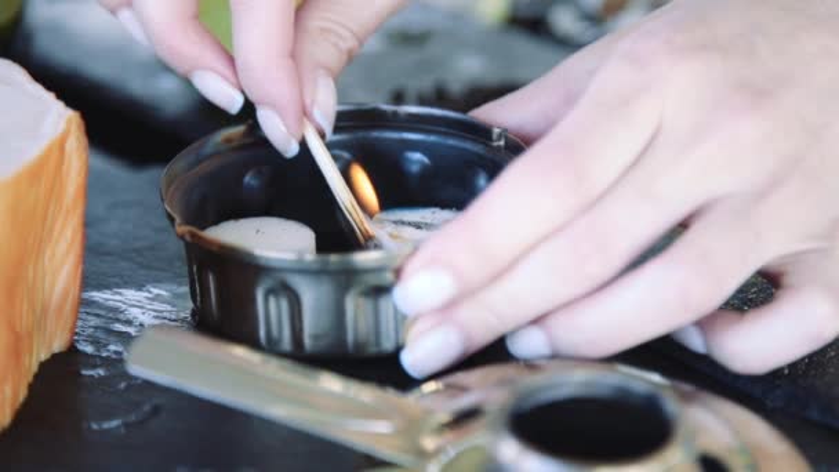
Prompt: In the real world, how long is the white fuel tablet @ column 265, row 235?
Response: Best guess, 26 mm.

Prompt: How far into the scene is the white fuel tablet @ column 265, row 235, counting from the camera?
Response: I'd estimate 418 mm.

